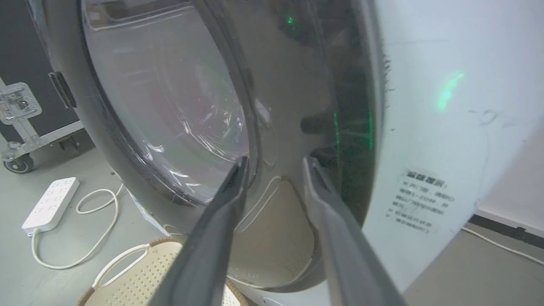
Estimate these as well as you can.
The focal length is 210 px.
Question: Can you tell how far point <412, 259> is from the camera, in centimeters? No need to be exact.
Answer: 16 cm

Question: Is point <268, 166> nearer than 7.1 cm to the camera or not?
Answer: no

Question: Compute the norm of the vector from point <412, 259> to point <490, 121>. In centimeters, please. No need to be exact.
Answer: 12 cm

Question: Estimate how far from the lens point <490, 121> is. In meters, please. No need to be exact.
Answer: 0.09 m

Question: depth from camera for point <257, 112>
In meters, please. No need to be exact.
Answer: 0.13 m

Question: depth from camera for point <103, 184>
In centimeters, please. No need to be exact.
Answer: 82 cm

